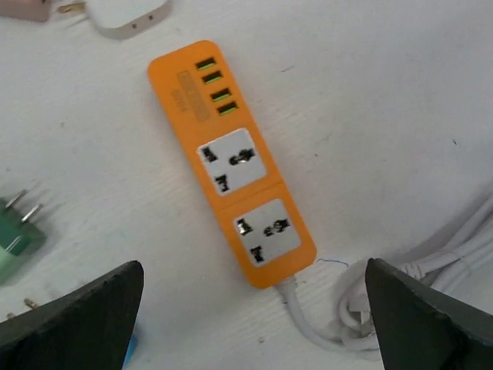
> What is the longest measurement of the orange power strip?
Approx. 157 mm.
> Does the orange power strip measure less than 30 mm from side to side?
No.
